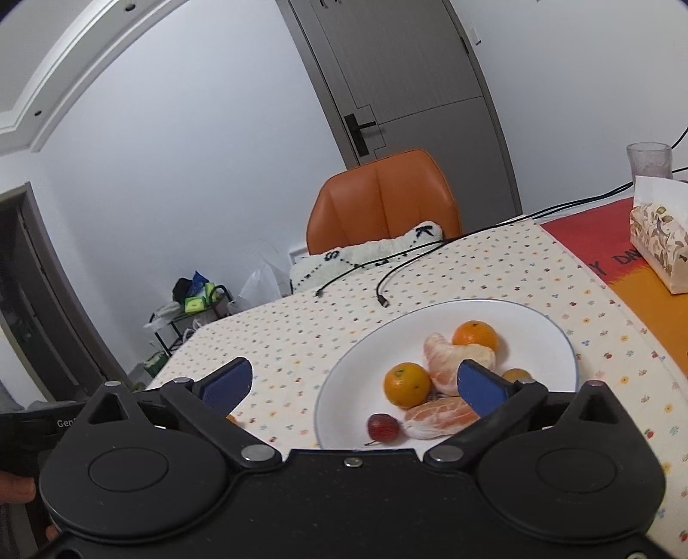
Input: please estimate depth for the small red fruit located at (x=382, y=427)
Measure in centimeters.
Output: 22.0
Input: Which one is closer up, point (x=435, y=221) or point (x=269, y=140)?
Output: point (x=435, y=221)
Input: Of point (x=492, y=131) and point (x=264, y=351), which sits deeper in the scene?
Output: point (x=492, y=131)
Input: how far away is point (x=483, y=284) from the camera in this shot
Measure in centimeters.
Output: 39.4
